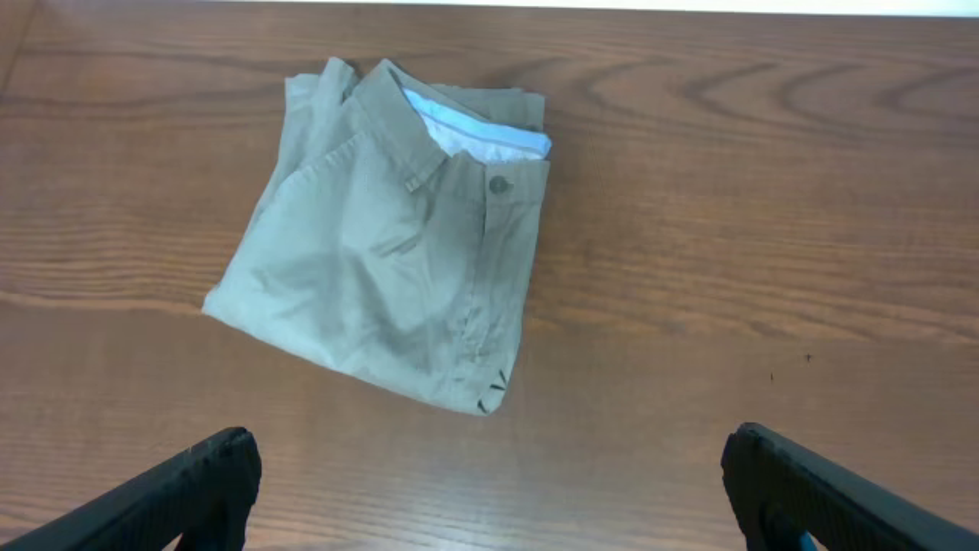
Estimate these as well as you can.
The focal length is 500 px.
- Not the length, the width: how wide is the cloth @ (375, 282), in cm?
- approx. 24.7 cm
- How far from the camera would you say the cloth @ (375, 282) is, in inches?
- approx. 17.0 in
